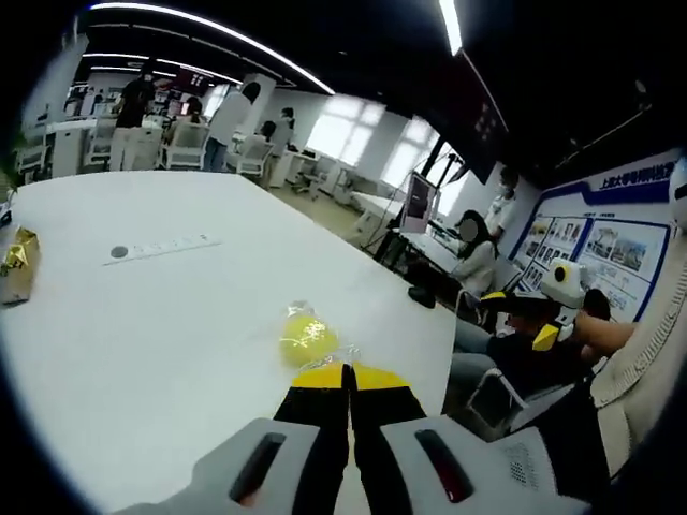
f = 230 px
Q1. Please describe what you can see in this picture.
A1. A gripper with yellow tips reaches over a white table toward a yellow item in clear wrapping, with a power strip and a gold package also on the table and several people in an office-like room behind it.

Q2. If I'm looking through this camera, how far away is pixel (373, 162) (centimetres)? Reply in plain English.
A2. Maybe 471.4 cm.

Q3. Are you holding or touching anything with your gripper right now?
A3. Your gripper doesn't appear to be holding anything, though its tips are very near a yellow item in clear wrapping.

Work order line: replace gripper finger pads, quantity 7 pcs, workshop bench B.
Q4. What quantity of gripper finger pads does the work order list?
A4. 7 pcs

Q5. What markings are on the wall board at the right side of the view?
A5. Blue borders, photos and printed text

